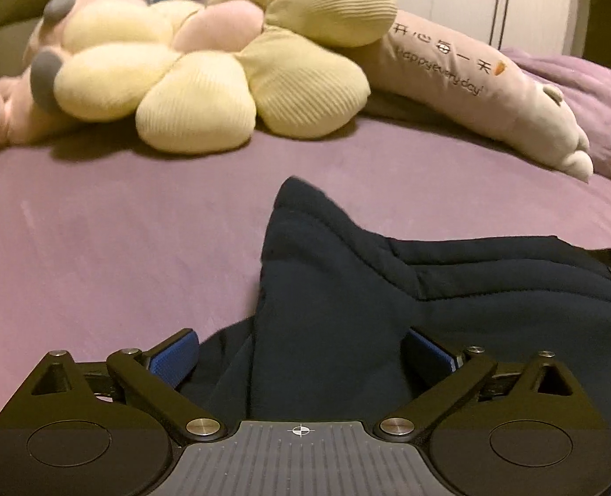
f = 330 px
- Using depth, how far is the point at (x=529, y=13) from the point at (x=249, y=153)? Answer in centimeters. A rough figure will do. Digits only.
= 199
- From the point at (x=283, y=334), how far is the point at (x=481, y=192)? Answer in centimeters. A rough figure will do. Digits only.
= 28
- Which one is less deep in the scene, the point at (x=283, y=334) or the point at (x=481, y=192)?
= point at (x=283, y=334)
- Looking at this photo, what's the depth of the point at (x=143, y=32)? Answer in centimeters. A rough figure will do. Digits only.
= 37
- Under 76 cm from the camera, the point at (x=529, y=13)? (yes/no)
= No
- how far away is the point at (x=128, y=415) from the camera in this shot
Answer in centimeters. A rough figure will do. Digits only.
= 6
- How far from the point at (x=128, y=415) is the point at (x=403, y=125)? Answer in centimeters. A rough figure will do. Digits only.
= 50
- nearer the camera? the point at (x=403, y=125) or the point at (x=249, y=153)
= point at (x=249, y=153)
